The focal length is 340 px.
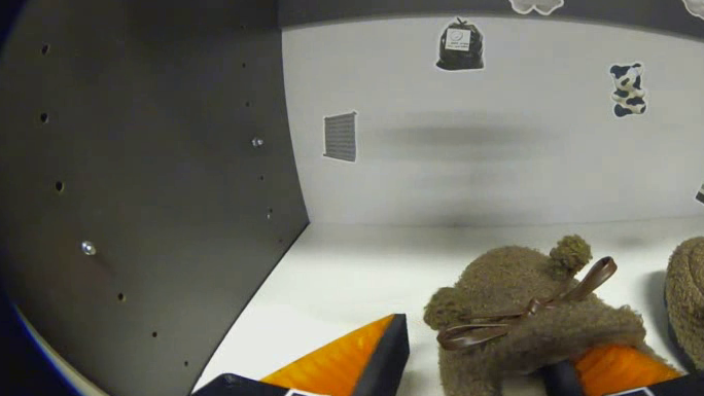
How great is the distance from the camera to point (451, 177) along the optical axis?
0.28m

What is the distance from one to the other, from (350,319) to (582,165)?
238mm

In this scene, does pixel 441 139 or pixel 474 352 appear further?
pixel 441 139

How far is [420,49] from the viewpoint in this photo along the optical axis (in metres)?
0.23

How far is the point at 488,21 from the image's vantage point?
0.20 metres

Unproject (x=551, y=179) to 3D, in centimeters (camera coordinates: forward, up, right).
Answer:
(24.6, 1.6, 17.1)

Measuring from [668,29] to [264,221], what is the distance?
39.2cm

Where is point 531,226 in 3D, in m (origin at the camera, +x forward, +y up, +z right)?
(0.275, -0.034, 0.166)

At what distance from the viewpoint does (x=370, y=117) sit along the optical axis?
27.3 centimetres

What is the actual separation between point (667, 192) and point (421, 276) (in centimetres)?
25.7

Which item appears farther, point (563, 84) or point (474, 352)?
point (563, 84)

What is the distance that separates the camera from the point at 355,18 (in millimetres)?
233

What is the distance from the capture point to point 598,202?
0.789ft

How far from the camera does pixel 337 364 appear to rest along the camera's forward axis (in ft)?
0.35

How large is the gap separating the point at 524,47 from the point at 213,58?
0.750 feet

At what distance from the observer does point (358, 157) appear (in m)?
0.30

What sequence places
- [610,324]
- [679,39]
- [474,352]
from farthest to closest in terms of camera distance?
[679,39]
[474,352]
[610,324]
